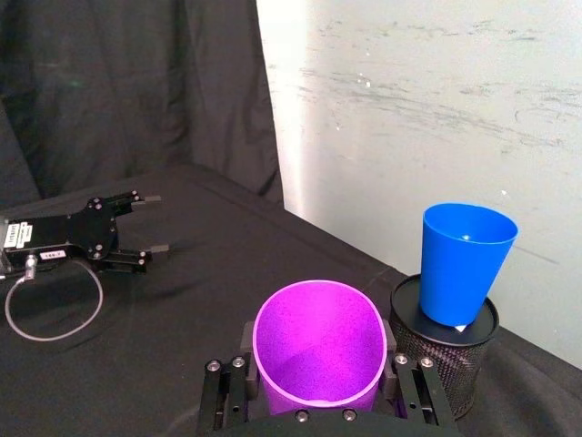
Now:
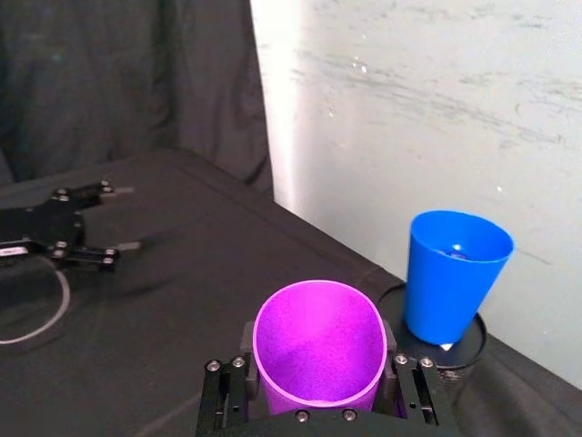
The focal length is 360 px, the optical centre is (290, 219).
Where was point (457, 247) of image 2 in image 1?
[467, 237]
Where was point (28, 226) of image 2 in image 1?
[69, 231]
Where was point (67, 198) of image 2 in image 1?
[101, 207]
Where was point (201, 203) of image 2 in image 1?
[218, 214]
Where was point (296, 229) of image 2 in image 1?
[310, 235]
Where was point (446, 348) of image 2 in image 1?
[460, 329]
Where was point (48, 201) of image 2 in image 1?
[85, 209]
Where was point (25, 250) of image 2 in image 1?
[66, 254]
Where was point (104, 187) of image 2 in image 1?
[134, 195]
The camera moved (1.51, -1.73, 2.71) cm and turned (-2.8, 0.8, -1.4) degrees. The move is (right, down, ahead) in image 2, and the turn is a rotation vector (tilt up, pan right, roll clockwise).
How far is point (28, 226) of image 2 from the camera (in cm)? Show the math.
Match in image 1: (69, 231)
Lens distortion: small
Corrected for the turn = (69, 231) rotated by (2.8, -0.8, 1.4) degrees = (62, 208)
Disparity in x = 62 − 28 = 34 px
Pixels from centre = 62 − 290 = -228 px
Depth = (focal length × move right − pixels from centre × move ahead) / disparity = (360 × 1.51 − (-228) × 2.71) / 34 = (543.6 − (-617.88)) / 34 = 1161.48 / 34 = 34.2 cm
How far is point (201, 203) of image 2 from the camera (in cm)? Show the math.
Match in image 1: (218, 214)
Lens distortion: small
Corrected for the turn = (218, 214) rotated by (2.8, -0.8, 1.4) degrees = (213, 195)
Disparity in x = 213 − 201 = 12 px
Pixels from centre = 213 − 290 = -77 px
Depth = (focal length × move right − pixels from centre × move ahead) / disparity = (360 × 1.51 − (-77) × 2.71) / 12 = (543.6 − (-208.67)) / 12 = 752.27 / 12 = 62.7 cm
